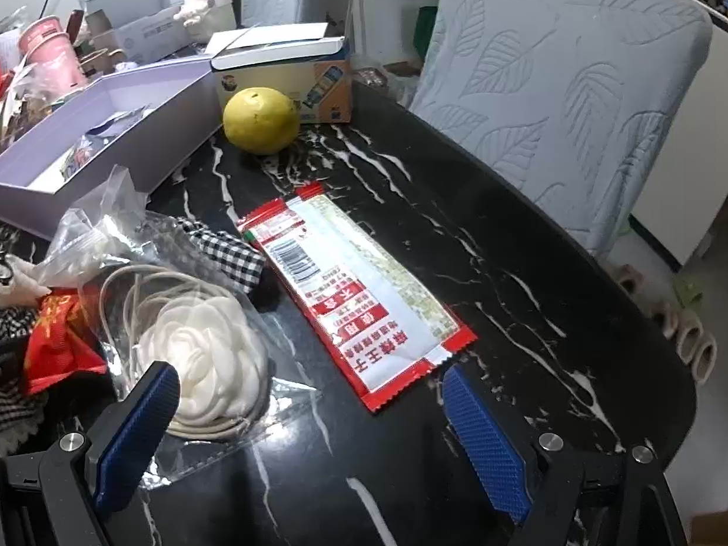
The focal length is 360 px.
Q1. In a depth map from this camera where larger values mean farther, would the red-and-white sachet near (355, 309) have a larger value than the grey chair near (561, 97)?
1) yes 2) no
A1. 2

Q2. Suppose we store range-from-camera for the lemon near (261, 120) and the red-and-white sachet near (355, 309). Which gets the minimum of the two ranges, the red-and-white sachet near (355, 309) or the lemon near (261, 120)?
1) the red-and-white sachet 2) the lemon
A2. 1

Q3. Rotate the picture so its left edge becomes the top. Is the lemon near (261, 120) now below or above the grey chair near (561, 97)?
1) above 2) below
A3. 1

Q4. Does nudging the lemon near (261, 120) on its left side, as the camera sees it, move it closer or farther, relative to the grey chair near (561, 97)?
1) closer 2) farther
A4. 1

Q5. Flicking between left and right images of a stereo camera here, which would appear to jump more: the bagged white fabric flower near (202, 356) or the grey chair near (561, 97)?
1) the bagged white fabric flower 2) the grey chair
A5. 1

Q6. If the red-and-white sachet near (355, 309) were pushed straight toward the bagged white fabric flower near (202, 356), which way would it move from the camera's view, left or right?
1) left 2) right
A6. 1

